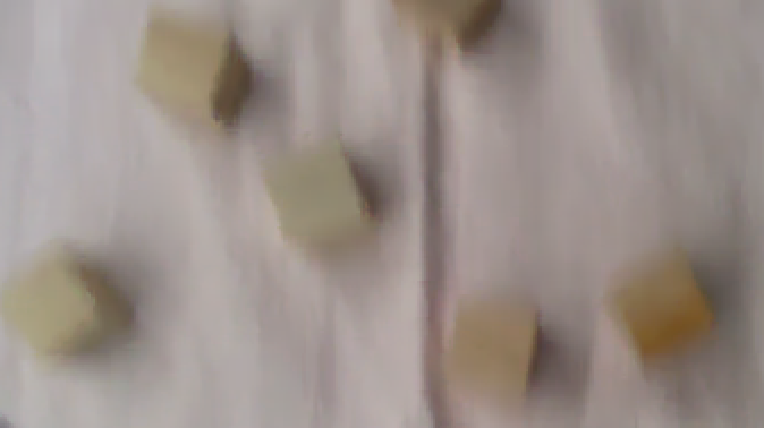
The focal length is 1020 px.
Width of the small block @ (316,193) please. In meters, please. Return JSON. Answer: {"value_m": 0.030}
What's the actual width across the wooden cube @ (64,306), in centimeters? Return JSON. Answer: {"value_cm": 3.7}
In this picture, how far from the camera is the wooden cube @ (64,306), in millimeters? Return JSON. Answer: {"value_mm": 369}
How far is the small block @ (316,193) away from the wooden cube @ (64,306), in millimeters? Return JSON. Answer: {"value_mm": 99}
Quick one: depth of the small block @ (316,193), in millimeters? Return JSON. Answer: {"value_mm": 372}
